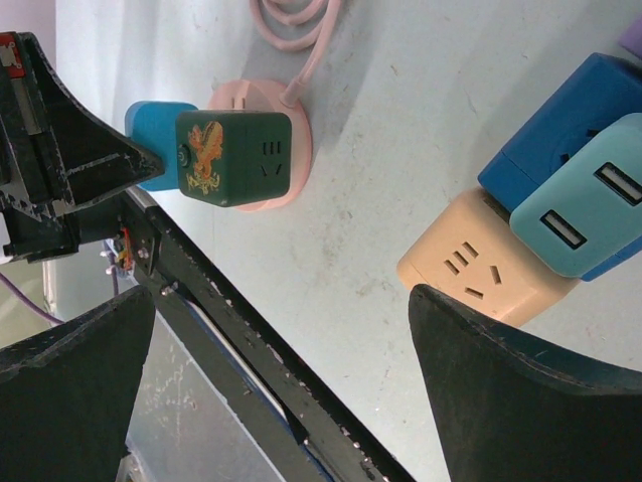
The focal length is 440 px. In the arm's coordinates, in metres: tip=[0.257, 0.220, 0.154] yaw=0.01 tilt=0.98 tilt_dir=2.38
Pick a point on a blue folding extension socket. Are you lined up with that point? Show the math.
Blue folding extension socket: at (608, 91)
Where the gripper would land if lowered vertically: (414, 246)
Offset right in the picture ≈ 0.065 m
Offset up in the picture ≈ 0.066 m
Picture right, in the arm's axes = (cos(yaw), sin(yaw)) = (cos(0.01), sin(0.01)) = (1.000, 0.010)
Picture up, in the arm's axes = (-sin(yaw), cos(yaw)) = (-0.010, 1.000)
Move = offset right · picture right + offset up · picture up = 0.065 · (1.000, 0.010) + 0.066 · (-0.010, 1.000) = (0.064, 0.067) m
Goal = tip + move = (0.257, 0.220) + (0.064, 0.067) = (0.321, 0.287) m
Distance to move = √(0.064² + 0.067²) = 0.093 m
Lined up (within 0.02 m)? 0.093 ≥ 0.02, so no
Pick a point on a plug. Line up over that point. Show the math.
Plug: at (468, 257)
Where the gripper would land if lowered vertically: (414, 246)
Offset right in the picture ≈ 0.028 m
Offset up in the picture ≈ 0.001 m
Picture right, in the arm's axes = (cos(yaw), sin(yaw)) = (cos(0.01), sin(0.01)) = (1.000, 0.010)
Picture up, in the arm's axes = (-sin(yaw), cos(yaw)) = (-0.010, 1.000)
Move = offset right · picture right + offset up · picture up = 0.028 · (1.000, 0.010) + 0.001 · (-0.010, 1.000) = (0.028, 0.001) m
Goal = tip + move = (0.257, 0.220) + (0.028, 0.001) = (0.285, 0.221) m
Distance to move = √(0.028² + 0.001²) = 0.028 m
Lined up before moving (within 0.02 m)? 0.028 ≥ 0.02, so no
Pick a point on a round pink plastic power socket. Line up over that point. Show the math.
Round pink plastic power socket: at (244, 95)
Where the gripper would land if lowered vertically: (414, 246)
Offset right in the picture ≈ -0.162 m
Offset up in the picture ≈ 0.078 m
Picture right, in the arm's axes = (cos(yaw), sin(yaw)) = (cos(0.01), sin(0.01)) = (1.000, 0.010)
Picture up, in the arm's axes = (-sin(yaw), cos(yaw)) = (-0.010, 1.000)
Move = offset right · picture right + offset up · picture up = -0.162 · (1.000, 0.010) + 0.078 · (-0.010, 1.000) = (-0.163, 0.076) m
Goal = tip + move = (0.257, 0.220) + (-0.163, 0.076) = (0.094, 0.296) m
Distance to move = √((-0.163)² + 0.076²) = 0.180 m
Lined up before moving (within 0.02 m)? 0.180 ≥ 0.02, so no
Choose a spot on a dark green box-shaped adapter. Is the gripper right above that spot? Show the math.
Dark green box-shaped adapter: at (234, 148)
Where the gripper would land if lowered vertically: (414, 246)
Offset right in the picture ≈ -0.109 m
Offset up in the picture ≈ 0.043 m
Picture right, in the arm's axes = (cos(yaw), sin(yaw)) = (cos(0.01), sin(0.01)) = (1.000, 0.010)
Picture up, in the arm's axes = (-sin(yaw), cos(yaw)) = (-0.010, 1.000)
Move = offset right · picture right + offset up · picture up = -0.109 · (1.000, 0.010) + 0.043 · (-0.010, 1.000) = (-0.109, 0.042) m
Goal = tip + move = (0.257, 0.220) + (-0.109, 0.042) = (0.148, 0.262) m
Distance to move = √((-0.109)² + 0.042²) = 0.117 m
Lined up (within 0.02 m)? 0.117 ≥ 0.02, so no
